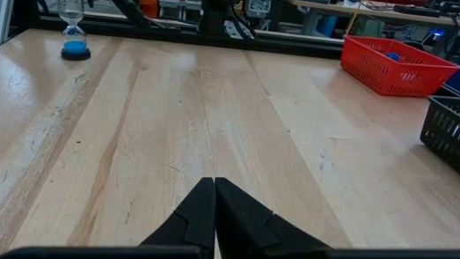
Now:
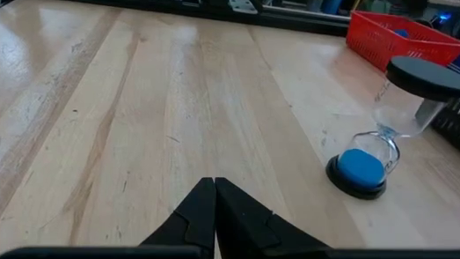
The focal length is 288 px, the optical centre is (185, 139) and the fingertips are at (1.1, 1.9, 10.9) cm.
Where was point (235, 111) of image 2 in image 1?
[234, 138]
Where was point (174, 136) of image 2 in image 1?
[175, 166]
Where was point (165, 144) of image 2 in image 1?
[167, 173]
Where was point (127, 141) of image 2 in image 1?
[130, 171]
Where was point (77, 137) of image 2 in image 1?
[81, 169]
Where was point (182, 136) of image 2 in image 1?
[183, 165]
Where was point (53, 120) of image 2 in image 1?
[57, 152]
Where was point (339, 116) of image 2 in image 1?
[335, 140]
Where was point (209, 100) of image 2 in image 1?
[209, 128]
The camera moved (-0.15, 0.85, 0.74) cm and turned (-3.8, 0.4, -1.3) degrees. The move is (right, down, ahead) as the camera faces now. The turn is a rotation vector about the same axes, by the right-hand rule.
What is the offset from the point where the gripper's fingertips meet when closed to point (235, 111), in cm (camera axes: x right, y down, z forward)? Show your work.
Same point in image 1: (234, 138)
Lens distortion: small
Without the rotation = (234, 138) rotated by (3.8, -0.4, 1.3) degrees = (232, 120)
Shift in y = 120 - 111 = 9 px, too small to triangulate
Depth: about 29.9 cm
Right of the camera = (x - centre x) * depth / focal length = (235 - 185) * 29.9 / 288 = 5.2 cm
Down from the camera = (y - centre y) * depth / focal length = (111 - 139) * 29.9 / 288 = -2.9 cm
Offset = (right, down, depth) - fingertips = (5.2, -2.9, 29.9) - (1.1, 1.9, 10.9) = (4.1, -4.8, 19.0) cm
Between the fingers? no
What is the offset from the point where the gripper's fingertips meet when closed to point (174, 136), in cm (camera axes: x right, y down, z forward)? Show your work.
Same point in image 1: (175, 166)
Lens distortion: small, but the point shifts too little to triangulate reliably
Depth: about 25.3 cm
Right of the camera = (x - centre x) * depth / focal length = (174 - 185) * 25.3 / 288 = -1.0 cm
Down from the camera = (y - centre y) * depth / focal length = (136 - 139) * 25.3 / 288 = -0.3 cm
Offset = (right, down, depth) - fingertips = (-1.0, -0.3, 25.3) - (1.1, 1.9, 10.9) = (-2.1, -2.2, 14.4) cm
Between the fingers? no
